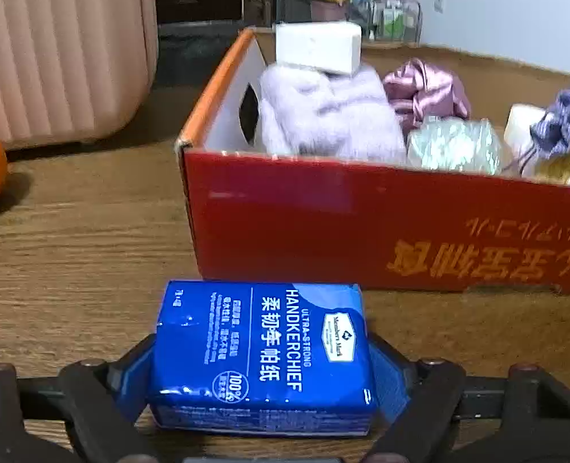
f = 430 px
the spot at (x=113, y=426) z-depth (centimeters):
6.8
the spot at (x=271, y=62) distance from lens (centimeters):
34.1
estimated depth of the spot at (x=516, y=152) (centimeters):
30.2
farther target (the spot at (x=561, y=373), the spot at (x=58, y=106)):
spot at (x=58, y=106)
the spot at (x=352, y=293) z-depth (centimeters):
14.8
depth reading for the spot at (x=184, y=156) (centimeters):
15.6
